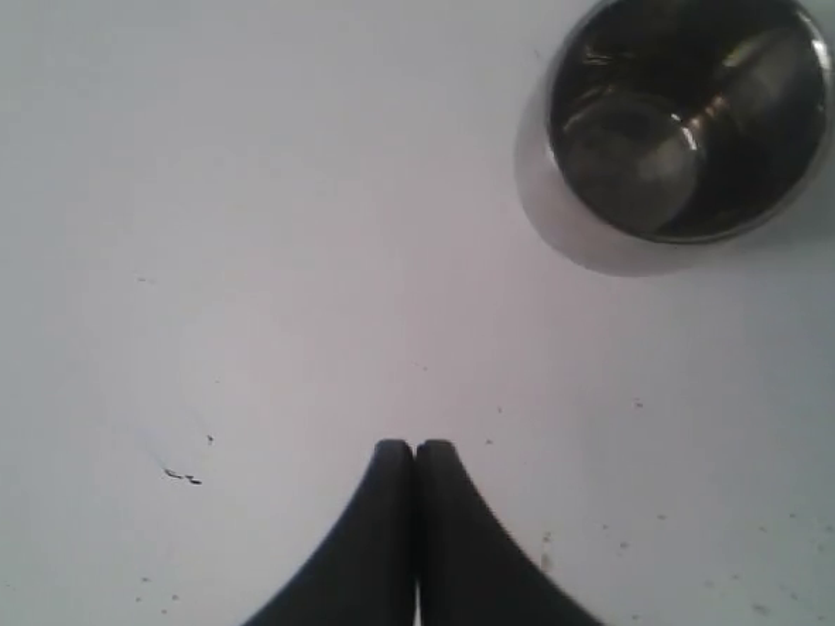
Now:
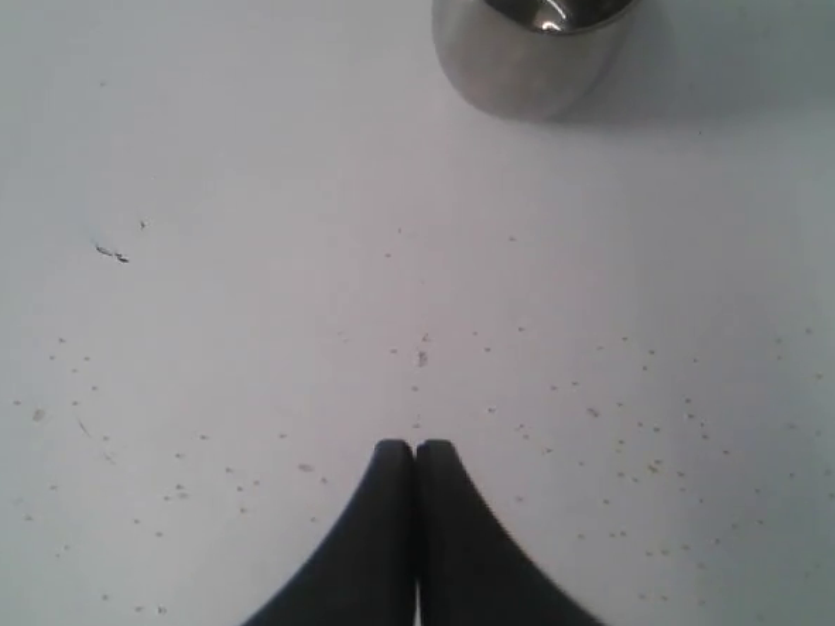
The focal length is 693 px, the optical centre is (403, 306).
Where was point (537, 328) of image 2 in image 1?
[684, 514]
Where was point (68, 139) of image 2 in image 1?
[116, 353]
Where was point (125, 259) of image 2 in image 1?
[196, 481]
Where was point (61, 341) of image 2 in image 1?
[147, 584]
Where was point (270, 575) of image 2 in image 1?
out of view
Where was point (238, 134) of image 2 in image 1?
[298, 320]
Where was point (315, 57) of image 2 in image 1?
[373, 212]
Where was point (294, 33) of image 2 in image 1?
[345, 186]
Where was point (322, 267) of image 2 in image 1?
hidden
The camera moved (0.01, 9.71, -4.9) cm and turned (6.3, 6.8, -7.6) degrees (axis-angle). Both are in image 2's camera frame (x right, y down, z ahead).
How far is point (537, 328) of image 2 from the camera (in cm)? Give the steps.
In image 1: (684, 514)
Lens distortion: small
Corrected for the turn = (684, 514) rotated by (-6.3, -6.8, 7.6) degrees = (567, 621)
Parallax in y = 621 − 328 = 293 px
Pixels from centre = 621 − 306 = 315 px
Depth = (focal length × move down − pixels from centre × move ahead) / parallax = (693 × 9.71 − 315 × (-4.9)) / 293 = (6729.03 − (-1543.5)) / 293 = 8272.53 / 293 = 28.2 cm
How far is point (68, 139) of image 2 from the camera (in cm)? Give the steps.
In image 1: (116, 353)
Lens distortion: small
Corrected for the turn = (116, 353) rotated by (-6.3, -6.8, 7.6) degrees = (1, 388)
Parallax in y = 388 − 139 = 249 px
Pixels from centre = 388 − 306 = 82 px
Depth = (focal length × move down − pixels from centre × move ahead) / parallax = (693 × 9.71 − 82 × (-4.9)) / 249 = (6729.03 − (-401.8)) / 249 = 7130.83 / 249 = 28.6 cm
